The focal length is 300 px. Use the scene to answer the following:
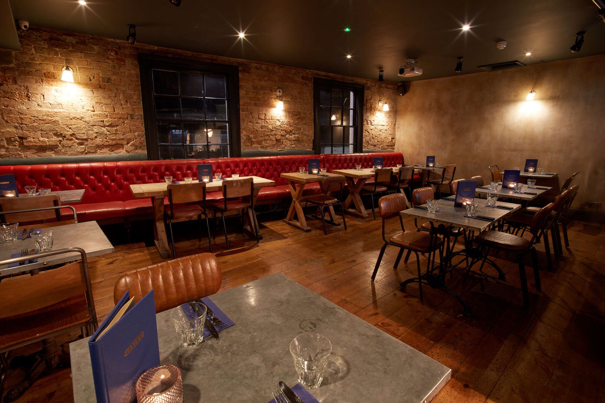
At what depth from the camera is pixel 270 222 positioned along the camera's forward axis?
16.9ft

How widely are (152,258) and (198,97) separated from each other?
3039 mm

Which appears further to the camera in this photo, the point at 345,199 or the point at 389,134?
the point at 389,134

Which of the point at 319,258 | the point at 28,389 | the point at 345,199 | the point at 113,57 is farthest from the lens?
the point at 345,199

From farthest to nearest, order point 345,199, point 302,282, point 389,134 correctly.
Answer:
point 389,134
point 345,199
point 302,282

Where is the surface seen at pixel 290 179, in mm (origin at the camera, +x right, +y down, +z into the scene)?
(-194, -353, 4750)

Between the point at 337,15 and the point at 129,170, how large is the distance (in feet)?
11.9

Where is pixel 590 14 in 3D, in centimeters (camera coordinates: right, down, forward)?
(337, -219, 348)

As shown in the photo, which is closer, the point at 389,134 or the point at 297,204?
the point at 297,204

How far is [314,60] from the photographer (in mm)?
5609

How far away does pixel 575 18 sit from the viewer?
142 inches

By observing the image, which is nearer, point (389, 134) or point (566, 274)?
point (566, 274)

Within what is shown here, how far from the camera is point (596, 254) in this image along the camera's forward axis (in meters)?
3.77

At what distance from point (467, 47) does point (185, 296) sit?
18.3 ft

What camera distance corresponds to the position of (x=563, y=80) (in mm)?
5555

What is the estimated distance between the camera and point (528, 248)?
102 inches

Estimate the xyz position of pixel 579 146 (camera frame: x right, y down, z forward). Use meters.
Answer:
(5.14, -1.02, 5.51)

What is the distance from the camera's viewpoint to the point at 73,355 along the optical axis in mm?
913

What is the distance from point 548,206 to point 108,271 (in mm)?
4336

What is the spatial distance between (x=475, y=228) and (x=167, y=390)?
2178 mm

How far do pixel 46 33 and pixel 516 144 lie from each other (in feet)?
27.3

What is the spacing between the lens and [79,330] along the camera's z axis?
2.33m

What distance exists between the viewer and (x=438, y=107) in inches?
289
